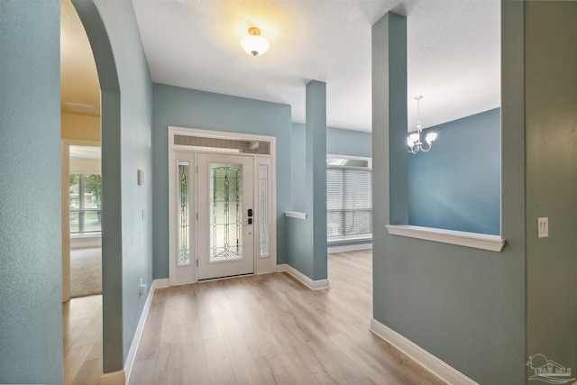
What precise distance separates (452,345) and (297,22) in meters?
2.98

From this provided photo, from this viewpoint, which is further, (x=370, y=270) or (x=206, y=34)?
(x=370, y=270)

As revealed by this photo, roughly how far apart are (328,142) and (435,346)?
182 inches

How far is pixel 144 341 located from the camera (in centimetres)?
227

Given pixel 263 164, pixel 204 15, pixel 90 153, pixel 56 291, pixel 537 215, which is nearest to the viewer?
pixel 56 291

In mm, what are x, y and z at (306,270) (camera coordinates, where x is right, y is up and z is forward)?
(263, -1172, 3713)

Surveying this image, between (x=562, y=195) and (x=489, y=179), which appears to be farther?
(x=489, y=179)

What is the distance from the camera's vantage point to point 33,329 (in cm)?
70

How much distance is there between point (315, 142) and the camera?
3.61 m

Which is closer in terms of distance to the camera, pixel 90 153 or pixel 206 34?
pixel 206 34

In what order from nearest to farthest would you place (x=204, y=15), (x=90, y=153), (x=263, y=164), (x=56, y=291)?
(x=56, y=291), (x=204, y=15), (x=263, y=164), (x=90, y=153)

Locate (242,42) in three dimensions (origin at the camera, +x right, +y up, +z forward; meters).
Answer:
(-0.45, 1.47, 2.44)

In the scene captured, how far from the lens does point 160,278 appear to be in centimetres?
360

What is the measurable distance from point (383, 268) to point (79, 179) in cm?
829

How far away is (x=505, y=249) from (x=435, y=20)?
2.18 metres

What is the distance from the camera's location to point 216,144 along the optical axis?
4020 mm

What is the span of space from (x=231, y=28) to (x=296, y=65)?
988mm

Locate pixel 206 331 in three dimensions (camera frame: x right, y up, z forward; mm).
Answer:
(-795, -1353, 2422)

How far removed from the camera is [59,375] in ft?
2.77

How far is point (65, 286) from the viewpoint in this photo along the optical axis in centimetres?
318

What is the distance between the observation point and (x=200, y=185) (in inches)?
151

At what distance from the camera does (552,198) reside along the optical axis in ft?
5.02

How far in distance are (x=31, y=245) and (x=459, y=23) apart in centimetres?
343
